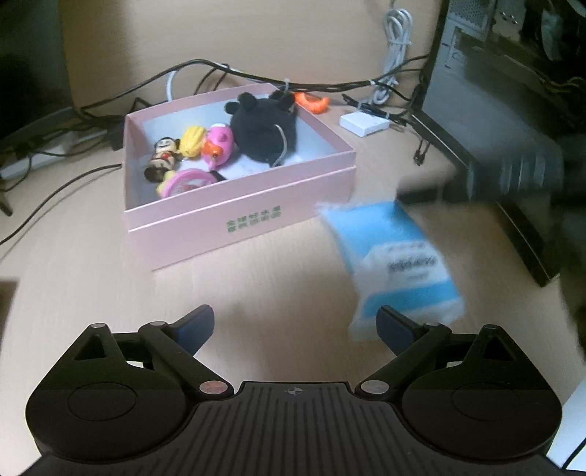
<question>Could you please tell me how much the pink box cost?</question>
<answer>Sorry, the photo can't show its price.</answer>
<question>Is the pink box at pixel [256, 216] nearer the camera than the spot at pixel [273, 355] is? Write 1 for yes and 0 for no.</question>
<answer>0</answer>
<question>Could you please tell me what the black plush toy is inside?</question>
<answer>A pink box.</answer>
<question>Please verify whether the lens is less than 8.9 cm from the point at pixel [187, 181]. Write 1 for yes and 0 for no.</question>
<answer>0</answer>
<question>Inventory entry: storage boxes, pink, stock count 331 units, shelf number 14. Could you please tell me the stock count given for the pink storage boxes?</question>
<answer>The stock count given is 331 units.</answer>
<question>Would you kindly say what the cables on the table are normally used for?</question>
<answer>Carrying power or data.</answer>
